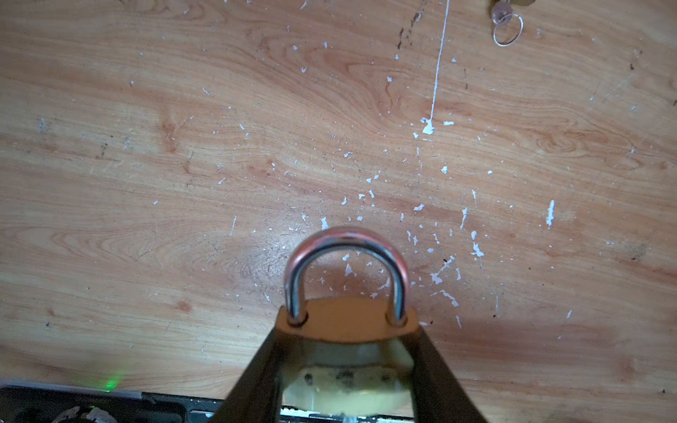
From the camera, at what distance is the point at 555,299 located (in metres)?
0.300

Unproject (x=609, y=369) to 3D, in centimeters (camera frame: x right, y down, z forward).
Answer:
(37.6, 22.1, 33.6)

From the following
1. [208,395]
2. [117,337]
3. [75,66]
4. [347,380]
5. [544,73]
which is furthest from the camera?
[208,395]

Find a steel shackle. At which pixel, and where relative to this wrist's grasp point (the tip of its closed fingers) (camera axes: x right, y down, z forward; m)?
(346,236), offset (0.002, -0.041, -0.020)

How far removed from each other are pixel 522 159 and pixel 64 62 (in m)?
0.433

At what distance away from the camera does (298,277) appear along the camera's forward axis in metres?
0.077

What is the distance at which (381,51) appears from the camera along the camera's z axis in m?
0.217

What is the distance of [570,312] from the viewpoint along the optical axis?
0.307 m

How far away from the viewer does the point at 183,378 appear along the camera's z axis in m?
0.281

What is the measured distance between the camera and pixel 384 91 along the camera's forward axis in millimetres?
225

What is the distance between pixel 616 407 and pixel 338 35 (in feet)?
2.008

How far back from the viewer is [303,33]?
0.208 m

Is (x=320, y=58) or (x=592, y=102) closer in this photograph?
(x=320, y=58)

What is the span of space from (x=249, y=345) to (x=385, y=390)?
25.0 centimetres

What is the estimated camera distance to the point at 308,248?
2.96 inches

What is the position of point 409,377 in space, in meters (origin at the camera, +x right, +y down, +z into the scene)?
(0.023, 0.057, 0.083)

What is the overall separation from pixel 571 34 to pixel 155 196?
42.7 centimetres
